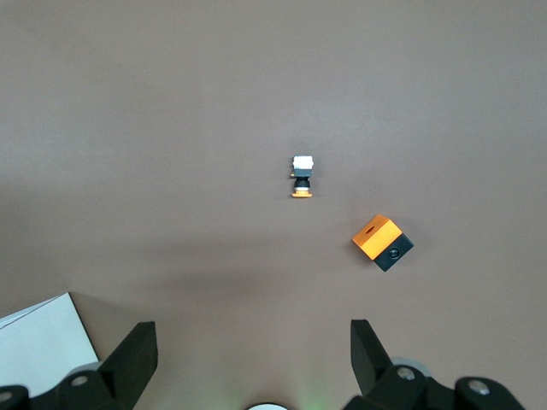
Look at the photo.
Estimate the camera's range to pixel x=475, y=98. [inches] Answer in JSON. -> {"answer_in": 24.3}
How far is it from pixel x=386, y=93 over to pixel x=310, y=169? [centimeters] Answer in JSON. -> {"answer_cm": 20.6}
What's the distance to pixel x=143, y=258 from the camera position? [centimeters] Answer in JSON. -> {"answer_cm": 66.8}
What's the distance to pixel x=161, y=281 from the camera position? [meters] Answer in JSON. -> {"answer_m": 0.672}
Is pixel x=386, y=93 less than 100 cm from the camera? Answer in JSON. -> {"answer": true}
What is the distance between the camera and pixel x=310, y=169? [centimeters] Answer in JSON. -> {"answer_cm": 61.0}
